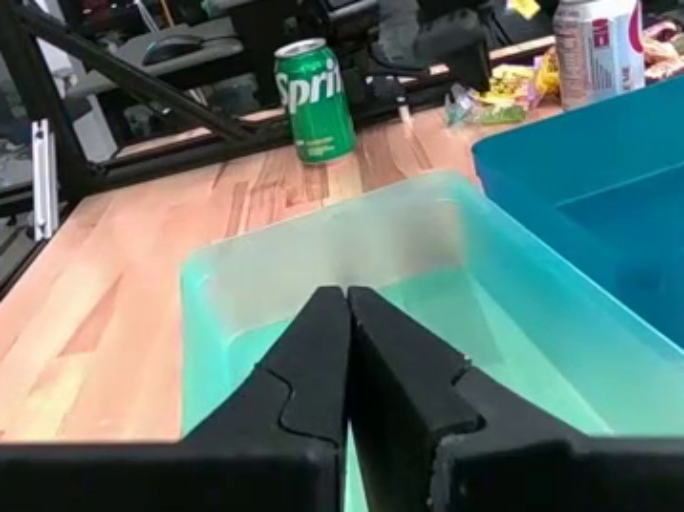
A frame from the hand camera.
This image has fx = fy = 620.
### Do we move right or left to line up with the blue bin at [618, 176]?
right

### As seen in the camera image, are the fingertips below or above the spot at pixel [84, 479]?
above

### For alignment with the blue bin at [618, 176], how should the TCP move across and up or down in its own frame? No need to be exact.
right 23cm; down 8cm

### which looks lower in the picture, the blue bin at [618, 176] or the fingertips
the fingertips

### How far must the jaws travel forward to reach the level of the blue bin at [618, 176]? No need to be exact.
roughly 34cm

